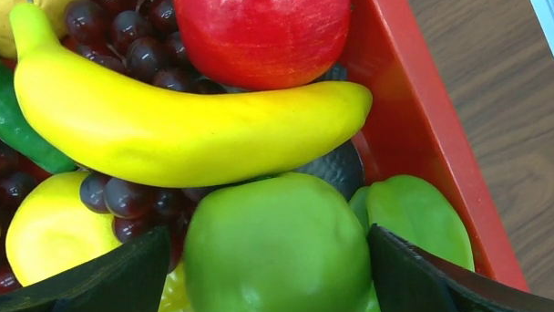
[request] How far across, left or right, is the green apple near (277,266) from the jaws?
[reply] Right 0.4 cm.
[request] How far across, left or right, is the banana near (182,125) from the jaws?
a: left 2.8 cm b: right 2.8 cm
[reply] a: left 2.8 cm
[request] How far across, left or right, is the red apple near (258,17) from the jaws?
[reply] Left 0.3 cm.
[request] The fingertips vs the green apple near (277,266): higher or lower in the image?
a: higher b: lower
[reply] a: higher
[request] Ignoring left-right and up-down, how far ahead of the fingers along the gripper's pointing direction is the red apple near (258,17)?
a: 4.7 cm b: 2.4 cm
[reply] a: 4.7 cm
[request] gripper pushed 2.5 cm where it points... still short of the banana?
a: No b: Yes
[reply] a: No
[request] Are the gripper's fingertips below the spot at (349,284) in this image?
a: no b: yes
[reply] a: no
